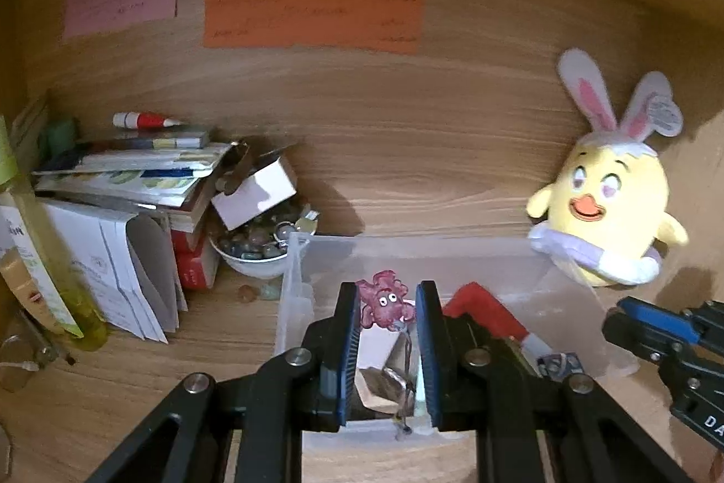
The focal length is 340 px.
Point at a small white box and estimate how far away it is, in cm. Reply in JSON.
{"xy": [271, 185], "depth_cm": 27.9}
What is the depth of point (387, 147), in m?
0.361
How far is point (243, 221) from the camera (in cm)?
28.1
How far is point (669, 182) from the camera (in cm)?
32.1
